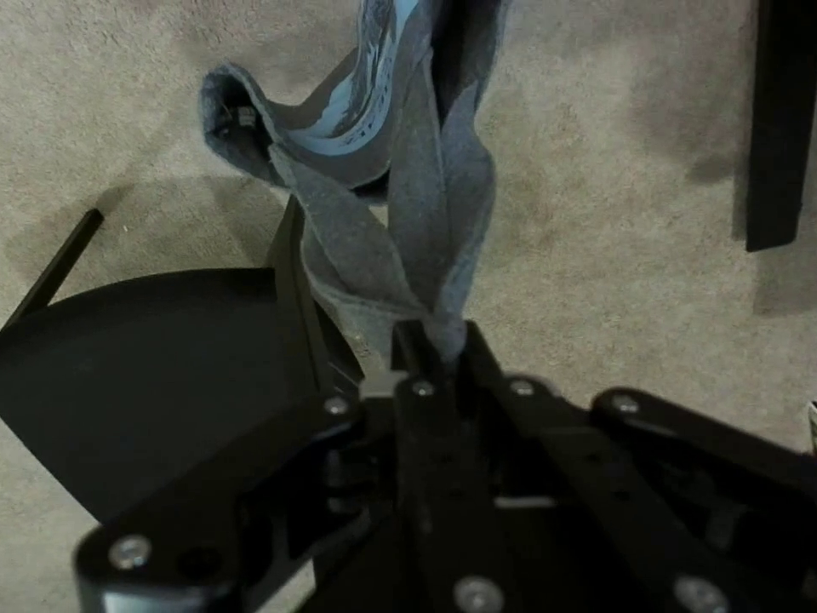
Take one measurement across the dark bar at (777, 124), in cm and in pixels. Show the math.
Physical size ≈ 9.2 cm
Endpoints: (752, 123), (812, 127)
Size in the image = √((812 − 752)² + (127 − 123)²) = 60 px
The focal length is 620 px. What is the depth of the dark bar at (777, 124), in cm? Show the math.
Depth = focal length × physical size / size in the image = 620 × 9.2 / 60 = 95.1 cm
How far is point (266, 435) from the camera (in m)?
0.111
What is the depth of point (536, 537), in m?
0.090
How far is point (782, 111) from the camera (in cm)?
98.4
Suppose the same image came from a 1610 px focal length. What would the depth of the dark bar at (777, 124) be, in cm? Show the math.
Depth = focal length × physical size / size in the image = 1610 × 9.2 / 60 = 246.9 cm
